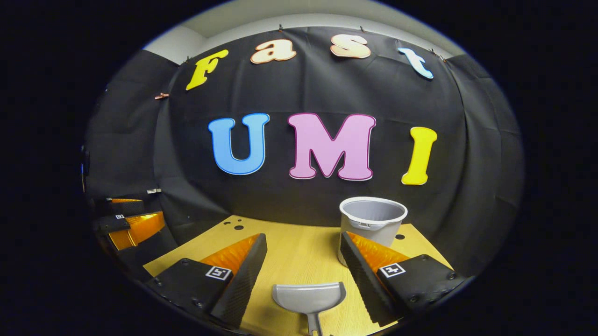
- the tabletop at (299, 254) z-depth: 50.2 centimeters.
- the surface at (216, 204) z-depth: 76.3 centimeters.
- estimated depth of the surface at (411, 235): 50.5 centimeters.
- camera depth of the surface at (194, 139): 65.4 centimeters.
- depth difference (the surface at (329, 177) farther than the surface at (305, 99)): 8.3 centimeters.
